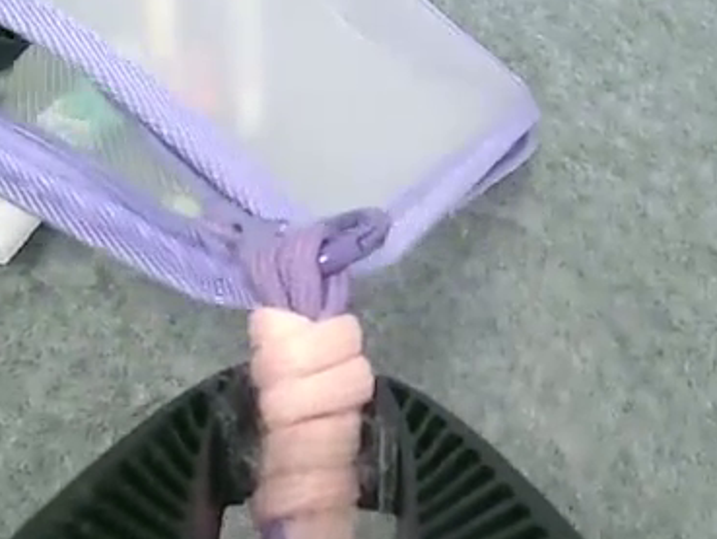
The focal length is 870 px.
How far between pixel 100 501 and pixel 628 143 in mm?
333

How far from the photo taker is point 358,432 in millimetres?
127

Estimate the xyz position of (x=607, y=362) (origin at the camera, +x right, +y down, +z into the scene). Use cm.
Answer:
(9.5, 3.6, 33.3)

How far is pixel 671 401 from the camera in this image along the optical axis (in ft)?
1.110

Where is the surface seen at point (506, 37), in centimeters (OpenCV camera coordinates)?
(6.4, -10.1, 37.8)

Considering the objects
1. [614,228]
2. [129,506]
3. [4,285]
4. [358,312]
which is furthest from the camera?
[614,228]

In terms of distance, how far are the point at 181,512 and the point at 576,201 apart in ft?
0.937

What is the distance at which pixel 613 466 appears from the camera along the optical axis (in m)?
0.316

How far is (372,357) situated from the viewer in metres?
0.294

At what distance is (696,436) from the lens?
0.336 m

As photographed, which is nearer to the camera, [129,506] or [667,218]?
[129,506]

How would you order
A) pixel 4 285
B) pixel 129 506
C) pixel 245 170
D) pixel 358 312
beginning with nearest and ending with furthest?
pixel 129 506
pixel 245 170
pixel 4 285
pixel 358 312

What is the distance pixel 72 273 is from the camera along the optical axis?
265 mm

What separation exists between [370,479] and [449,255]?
204mm

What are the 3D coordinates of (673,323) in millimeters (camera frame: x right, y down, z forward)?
(127, 22, 354)

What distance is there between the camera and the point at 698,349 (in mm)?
354

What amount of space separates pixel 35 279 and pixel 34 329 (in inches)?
0.61

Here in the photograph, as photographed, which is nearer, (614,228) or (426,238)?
(426,238)

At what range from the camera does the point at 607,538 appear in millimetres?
303

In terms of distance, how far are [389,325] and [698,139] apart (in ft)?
0.648

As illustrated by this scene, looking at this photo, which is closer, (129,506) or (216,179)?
(129,506)

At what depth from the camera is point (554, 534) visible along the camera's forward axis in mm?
95
